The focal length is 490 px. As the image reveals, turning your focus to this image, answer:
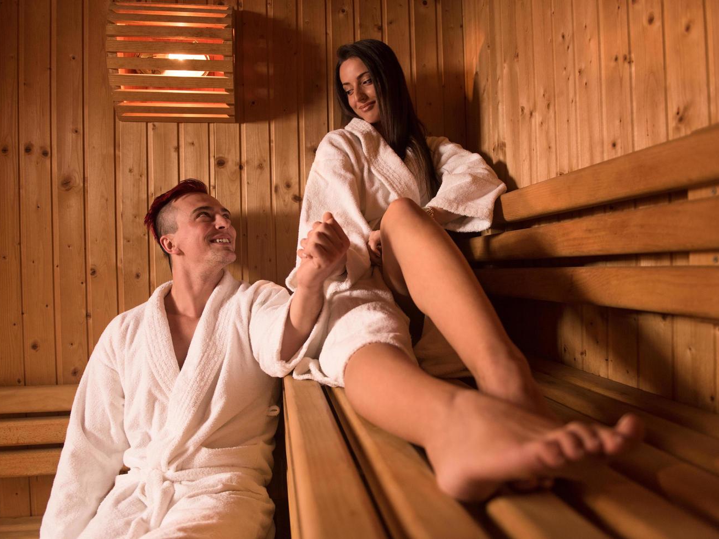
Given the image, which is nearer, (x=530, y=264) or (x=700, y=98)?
(x=700, y=98)

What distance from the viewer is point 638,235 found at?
2.92 ft

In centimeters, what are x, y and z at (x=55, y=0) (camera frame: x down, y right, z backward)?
(-99, -112, -181)

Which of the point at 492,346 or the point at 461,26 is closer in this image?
the point at 492,346

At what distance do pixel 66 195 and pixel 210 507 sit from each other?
4.26ft

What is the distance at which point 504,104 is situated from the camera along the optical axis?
1.64m

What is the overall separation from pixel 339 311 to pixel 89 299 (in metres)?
1.17

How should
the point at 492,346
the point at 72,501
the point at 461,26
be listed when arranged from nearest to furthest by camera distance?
the point at 492,346 < the point at 72,501 < the point at 461,26

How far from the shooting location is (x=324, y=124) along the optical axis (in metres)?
1.88

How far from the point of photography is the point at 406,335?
1023 mm

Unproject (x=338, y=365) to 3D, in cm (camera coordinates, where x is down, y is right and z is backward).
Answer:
(19, -4, -97)

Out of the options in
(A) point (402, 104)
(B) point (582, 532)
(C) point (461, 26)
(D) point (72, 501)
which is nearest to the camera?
(B) point (582, 532)

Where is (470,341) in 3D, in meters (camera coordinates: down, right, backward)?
(0.12, 0.18, -0.80)

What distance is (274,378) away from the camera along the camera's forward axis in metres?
1.48

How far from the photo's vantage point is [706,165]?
0.75m

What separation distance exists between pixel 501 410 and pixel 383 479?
0.58 ft

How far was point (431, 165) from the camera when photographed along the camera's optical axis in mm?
1611

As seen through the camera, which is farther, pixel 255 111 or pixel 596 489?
pixel 255 111

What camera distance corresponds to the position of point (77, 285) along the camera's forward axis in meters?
1.81

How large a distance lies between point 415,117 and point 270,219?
2.13 ft

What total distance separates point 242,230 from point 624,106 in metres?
1.30

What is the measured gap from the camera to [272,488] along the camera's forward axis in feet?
5.49

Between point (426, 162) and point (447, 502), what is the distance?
1.23 meters
